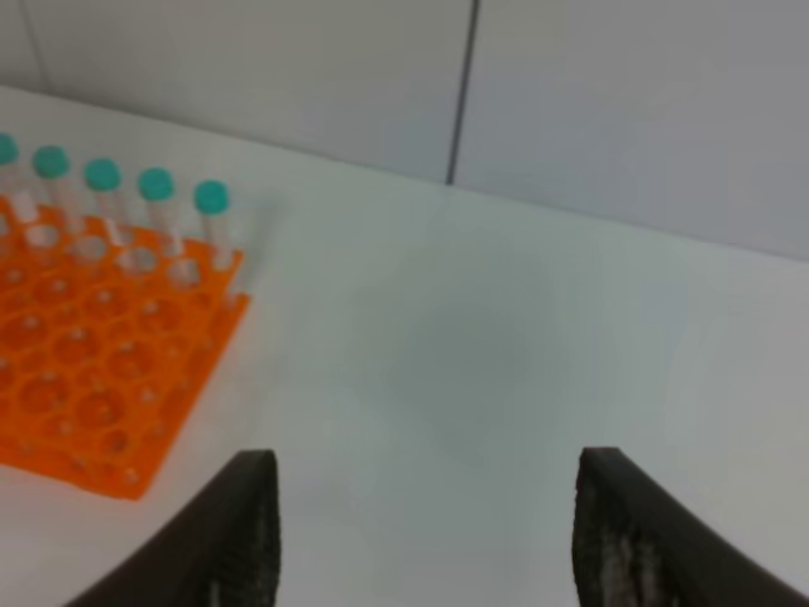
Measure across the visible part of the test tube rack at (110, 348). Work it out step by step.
True size ≈ 14.6 cm
Edges: (71, 482), (125, 247)
Apparent size = √((125 - 71)² + (482 - 247)²) = 241 px
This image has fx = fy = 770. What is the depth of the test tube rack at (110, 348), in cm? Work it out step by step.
Depth = focal length · true size / apparent size = 770 · 14.6 / 241 = 46.6 cm
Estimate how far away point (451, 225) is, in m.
0.588
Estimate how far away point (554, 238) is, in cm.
58.8
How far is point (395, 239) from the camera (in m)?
0.576
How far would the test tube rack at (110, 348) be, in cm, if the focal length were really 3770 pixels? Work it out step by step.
Depth = focal length · true size / apparent size = 3770 · 14.6 / 241 = 228.4 cm
